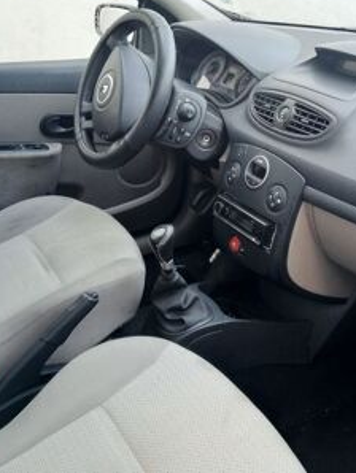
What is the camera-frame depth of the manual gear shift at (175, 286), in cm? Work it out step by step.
Edge pixels: (150, 232), (193, 326)
True size parallel to the image plane ≈ 20.4 cm
Size in pixels = √((193 - 150)² + (326 - 232)²) = 103 px
Focal length ≈ 620 px
Distance = focal length · true size / size in pixels = 620 · 20.4 / 103 = 122.8 cm
